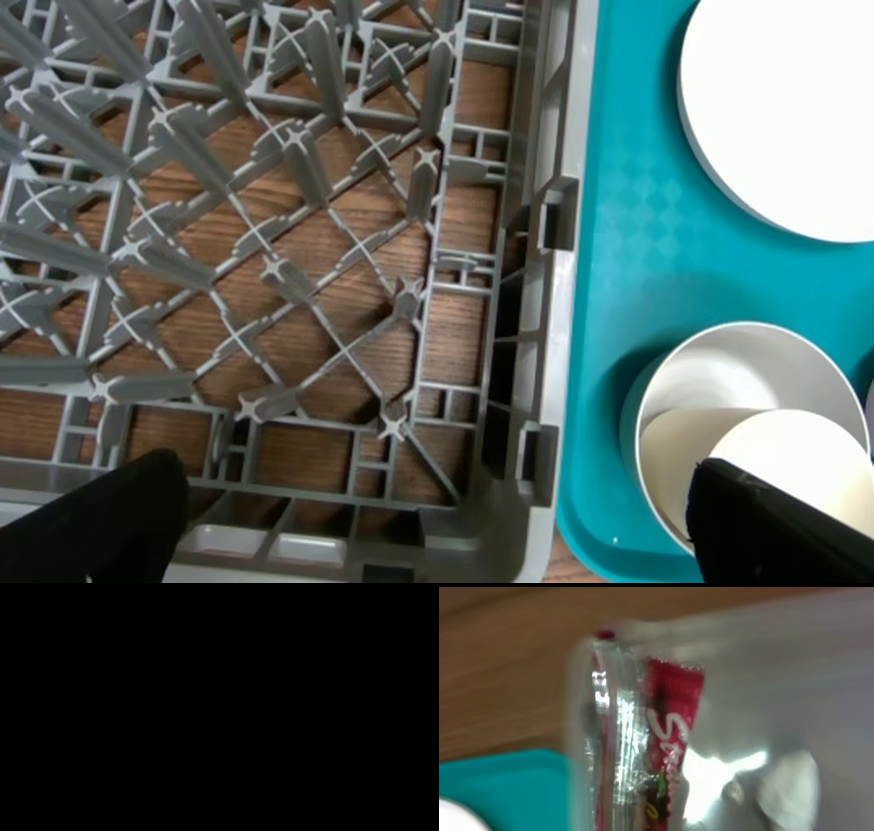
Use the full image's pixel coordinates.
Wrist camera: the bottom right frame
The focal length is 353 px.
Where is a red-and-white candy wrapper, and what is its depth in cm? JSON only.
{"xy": [636, 763], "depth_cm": 8.3}
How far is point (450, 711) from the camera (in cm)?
34.8
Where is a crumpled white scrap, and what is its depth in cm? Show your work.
Location: (791, 813)
Edge pixels: (766, 817), (816, 817)
Apparent span = 816 − 766 = 50 px
True span ≈ 3.3 cm
Depth = focal length × true span / apparent span = 353 × 3.3 / 50 = 23.3 cm
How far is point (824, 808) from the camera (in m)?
0.263
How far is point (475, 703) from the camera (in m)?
0.345
